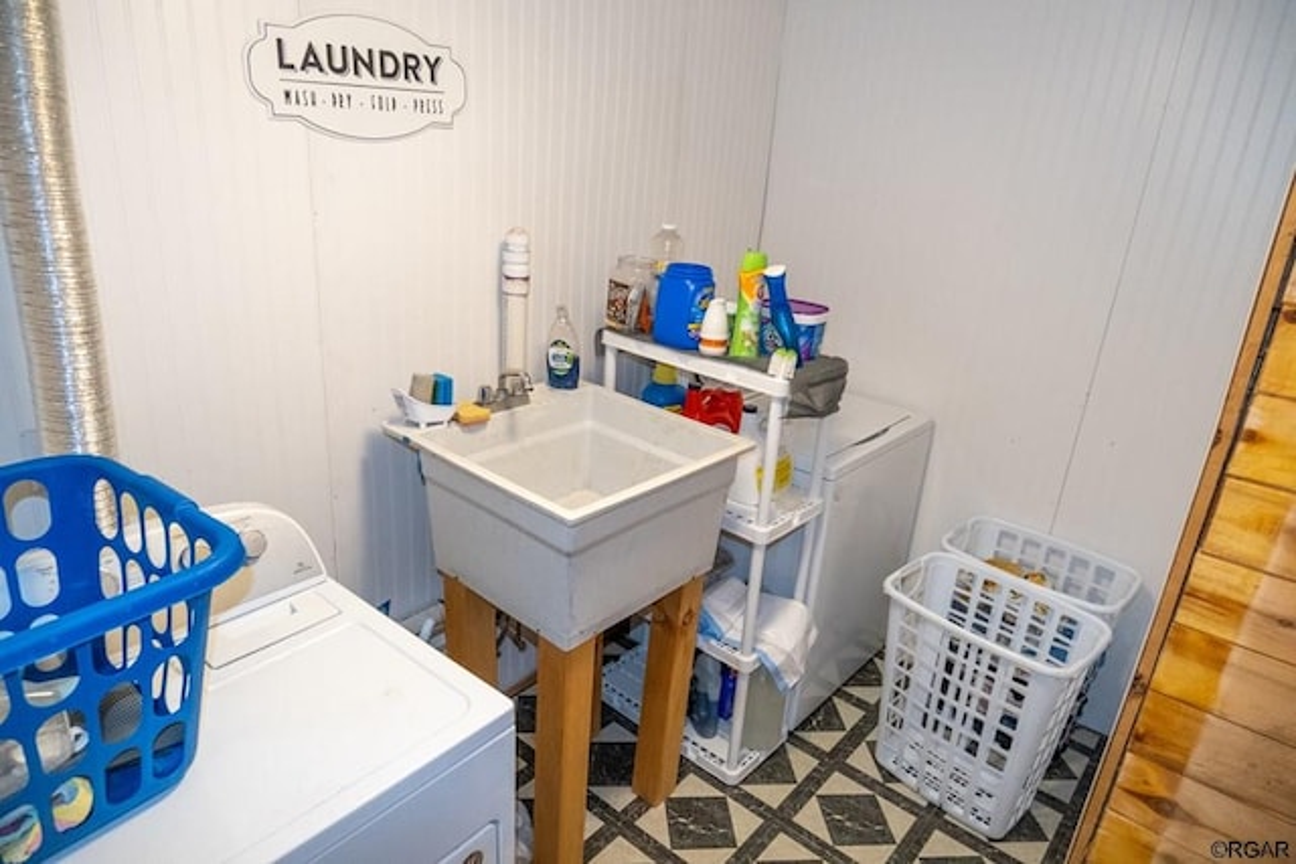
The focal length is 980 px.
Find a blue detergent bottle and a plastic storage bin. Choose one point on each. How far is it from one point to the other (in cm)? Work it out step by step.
Blue detergent bottle: at (683, 304), depth ≈ 240.0 cm
Plastic storage bin: at (979, 684), depth ≈ 250.7 cm
Gap in the image plane ≈ 122.8 cm
Depth gap = 250.7 - 240.0 = 10.7 cm
Total distance = √(gap in the image plane² + depth gap²) = √(122.8² + 10.7²) = 123.3 cm
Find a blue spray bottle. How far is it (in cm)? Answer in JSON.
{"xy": [782, 310], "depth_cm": 230.6}
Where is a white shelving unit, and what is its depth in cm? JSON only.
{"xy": [734, 525], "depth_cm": 246.1}
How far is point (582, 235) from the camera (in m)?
2.688
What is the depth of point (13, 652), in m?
1.200
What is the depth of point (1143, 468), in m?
2.748
